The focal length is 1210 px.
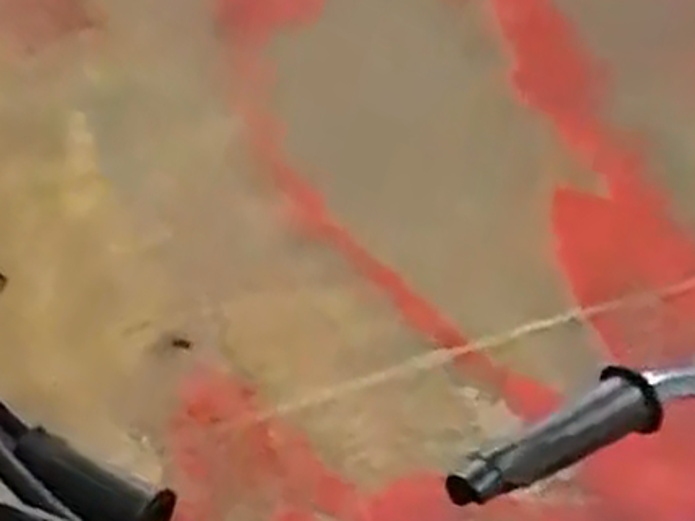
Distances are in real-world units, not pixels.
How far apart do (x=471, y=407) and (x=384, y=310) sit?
0.218 ft

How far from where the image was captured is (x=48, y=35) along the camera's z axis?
0.694 m

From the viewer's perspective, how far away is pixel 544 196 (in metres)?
0.619

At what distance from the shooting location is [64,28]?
0.699m

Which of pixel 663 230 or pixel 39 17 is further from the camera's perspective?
pixel 39 17

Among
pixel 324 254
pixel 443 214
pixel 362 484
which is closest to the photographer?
pixel 362 484

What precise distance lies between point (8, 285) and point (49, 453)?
0.113 metres

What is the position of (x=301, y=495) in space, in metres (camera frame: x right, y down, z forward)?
(-0.017, 0.087, 0.442)

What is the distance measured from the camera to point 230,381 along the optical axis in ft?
1.595

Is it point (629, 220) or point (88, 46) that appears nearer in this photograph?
point (629, 220)

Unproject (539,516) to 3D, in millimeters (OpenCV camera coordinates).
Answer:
(70, 94, 441)

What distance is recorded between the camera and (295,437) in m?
0.460

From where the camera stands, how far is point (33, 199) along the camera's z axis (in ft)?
1.845

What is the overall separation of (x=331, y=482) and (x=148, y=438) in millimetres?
71

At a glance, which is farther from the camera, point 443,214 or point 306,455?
point 443,214

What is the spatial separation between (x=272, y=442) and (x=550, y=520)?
0.107 m

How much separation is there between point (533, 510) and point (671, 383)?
0.120 metres

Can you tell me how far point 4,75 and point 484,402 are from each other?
32.6 centimetres

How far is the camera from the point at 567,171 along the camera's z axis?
622 millimetres

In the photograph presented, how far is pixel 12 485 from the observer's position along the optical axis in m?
0.402

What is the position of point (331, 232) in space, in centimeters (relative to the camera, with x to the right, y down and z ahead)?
(-0.8, -1.3, 56.4)

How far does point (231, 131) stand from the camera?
624mm

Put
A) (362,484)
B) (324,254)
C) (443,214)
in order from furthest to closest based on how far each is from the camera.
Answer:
1. (443,214)
2. (324,254)
3. (362,484)
